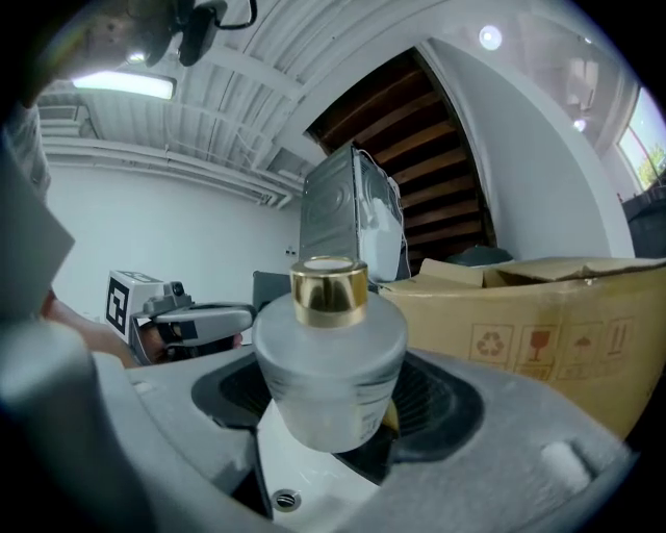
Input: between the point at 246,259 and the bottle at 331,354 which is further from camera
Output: the point at 246,259
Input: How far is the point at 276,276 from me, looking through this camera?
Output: approx. 2137mm
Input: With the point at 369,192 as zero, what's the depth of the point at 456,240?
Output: approx. 973mm
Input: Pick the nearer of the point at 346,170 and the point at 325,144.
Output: the point at 346,170
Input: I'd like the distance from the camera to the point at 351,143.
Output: approx. 787mm
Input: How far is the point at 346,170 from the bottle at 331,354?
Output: approx. 916mm
